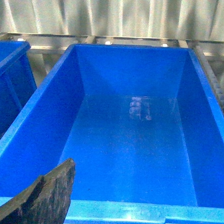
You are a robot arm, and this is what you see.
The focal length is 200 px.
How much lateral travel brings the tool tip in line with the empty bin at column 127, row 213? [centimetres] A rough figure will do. With respect to the gripper tips, the lateral displacement of the empty bin at column 127, row 213 is 2 cm to the left.
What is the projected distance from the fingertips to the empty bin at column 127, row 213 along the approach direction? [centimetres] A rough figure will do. Projected onto the approach axis, the distance from the fingertips to the empty bin at column 127, row 213 comes to 5 cm.
